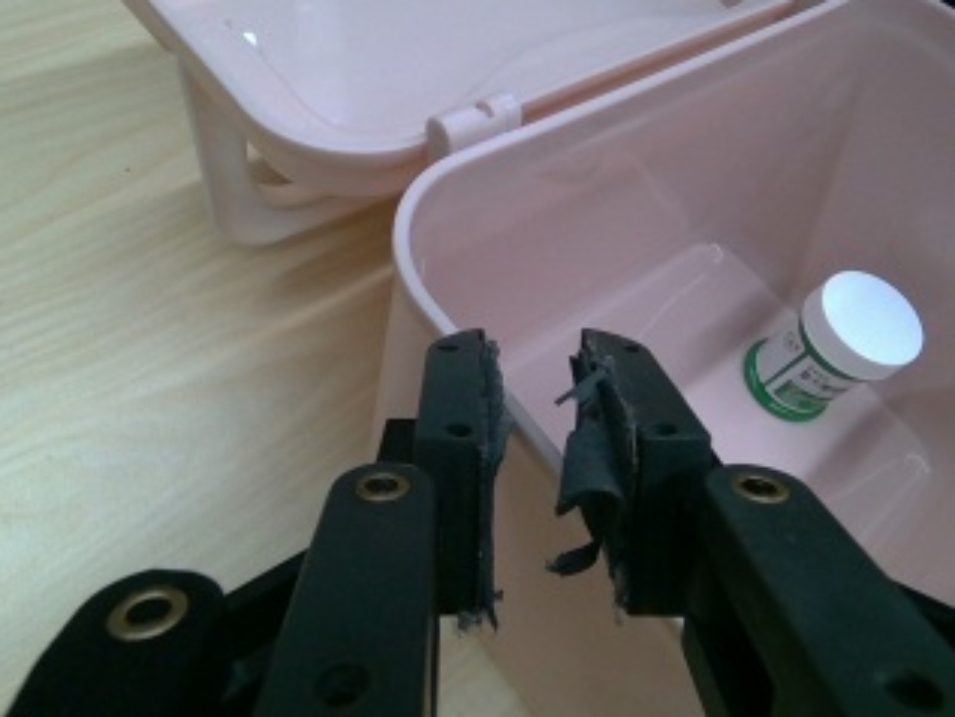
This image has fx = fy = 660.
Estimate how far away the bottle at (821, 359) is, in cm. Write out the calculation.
True size: about 6.4 cm
Opposite edges: (766, 406), (898, 296)
Apparent size = sqrt((898 - 766)^2 + (406 - 296)^2) = 172 px
Distance from the camera = focal length * true size / apparent size = 660 * 6.4 / 172 = 24.6 cm
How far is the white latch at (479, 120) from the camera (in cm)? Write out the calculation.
True size: about 2.1 cm
Opposite edges: (430, 141), (519, 104)
Apparent size = sqrt((519 - 430)^2 + (141 - 104)^2) = 96 px
Distance from the camera = focal length * true size / apparent size = 660 * 2.1 / 96 = 14.4 cm
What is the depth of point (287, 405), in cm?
23.2
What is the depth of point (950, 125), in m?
0.22
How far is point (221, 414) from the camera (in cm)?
22.5
